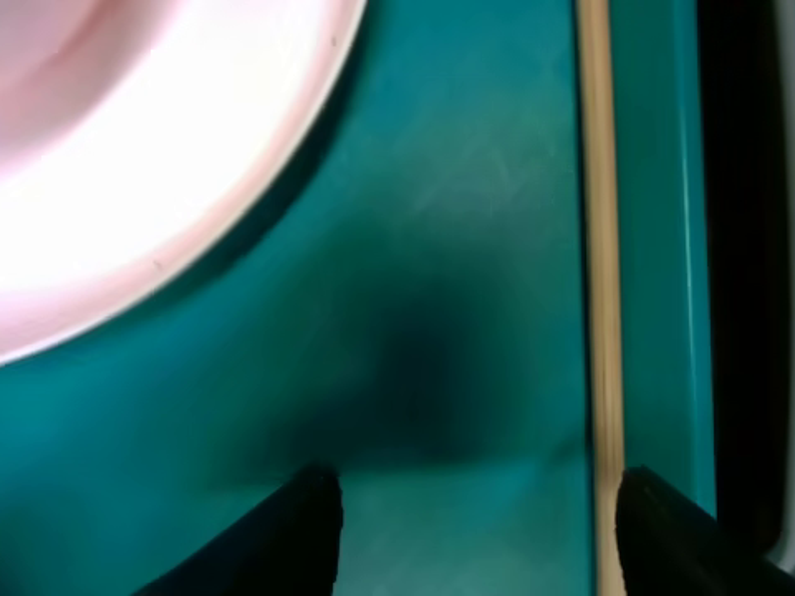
**Question:** whats the distance gripper tips -> the pink plate at (103, 151)
Answer in cm. Reply in plain English.
**Answer:** The gap between the jaw tips and the pink plate at (103, 151) is about 10.0 cm.

